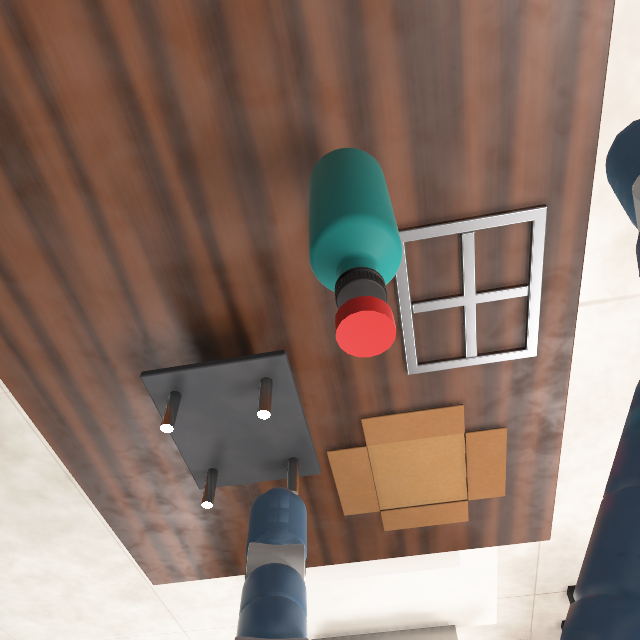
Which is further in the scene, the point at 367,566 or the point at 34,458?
the point at 34,458

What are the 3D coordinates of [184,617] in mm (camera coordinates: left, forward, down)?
(612, 2539, 1344)

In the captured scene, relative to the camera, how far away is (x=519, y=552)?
88.56 inches

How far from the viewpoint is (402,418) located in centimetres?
65.9

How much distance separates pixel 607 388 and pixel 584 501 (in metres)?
0.584

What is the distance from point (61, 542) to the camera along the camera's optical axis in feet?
7.047

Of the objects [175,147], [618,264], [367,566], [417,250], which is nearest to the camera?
[175,147]

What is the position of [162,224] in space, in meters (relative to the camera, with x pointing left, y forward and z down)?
(0.141, 0.504, -0.086)

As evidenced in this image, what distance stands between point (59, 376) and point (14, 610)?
2458mm

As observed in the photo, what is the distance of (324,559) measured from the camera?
85.7cm

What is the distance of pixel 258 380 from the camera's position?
530 millimetres

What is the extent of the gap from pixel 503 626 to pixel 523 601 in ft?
0.807

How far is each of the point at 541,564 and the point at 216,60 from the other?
2445 millimetres

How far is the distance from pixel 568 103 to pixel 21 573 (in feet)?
8.554

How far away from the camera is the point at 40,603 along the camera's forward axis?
7.995 feet

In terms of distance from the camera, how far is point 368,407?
0.654m

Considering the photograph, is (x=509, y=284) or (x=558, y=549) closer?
(x=509, y=284)

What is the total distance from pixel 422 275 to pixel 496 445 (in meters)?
0.274

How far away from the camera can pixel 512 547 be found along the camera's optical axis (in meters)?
2.226

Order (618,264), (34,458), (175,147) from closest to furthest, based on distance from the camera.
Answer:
(175,147)
(618,264)
(34,458)

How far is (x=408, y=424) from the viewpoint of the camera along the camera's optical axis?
0.665 meters

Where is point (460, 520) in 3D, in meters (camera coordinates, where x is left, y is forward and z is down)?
(-0.197, 0.790, 0.282)

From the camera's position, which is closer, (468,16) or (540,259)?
(468,16)
